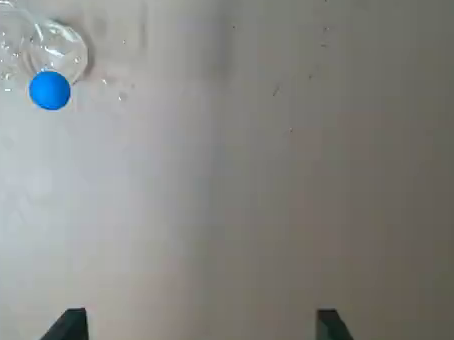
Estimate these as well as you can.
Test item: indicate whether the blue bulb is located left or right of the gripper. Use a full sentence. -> Aligning the TCP with the blue bulb requires a shift to the left.
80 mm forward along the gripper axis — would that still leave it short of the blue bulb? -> Yep
